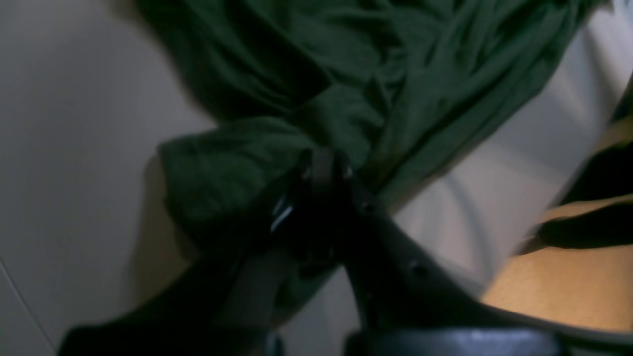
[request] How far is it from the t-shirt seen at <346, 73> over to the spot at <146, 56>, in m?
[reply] Roughly 0.130 m in a straight line.
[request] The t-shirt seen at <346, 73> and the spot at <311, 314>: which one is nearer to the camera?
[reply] The spot at <311, 314>, it seems.
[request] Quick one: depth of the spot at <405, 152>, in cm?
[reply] Roughly 17.6 cm from the viewpoint.
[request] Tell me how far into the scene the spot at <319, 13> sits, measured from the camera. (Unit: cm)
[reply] It's about 20.8 cm away.
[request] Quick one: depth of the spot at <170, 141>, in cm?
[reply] The camera is 16.1 cm from the spot at <170, 141>.
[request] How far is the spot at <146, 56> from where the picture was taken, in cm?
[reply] It's 16.9 cm away.
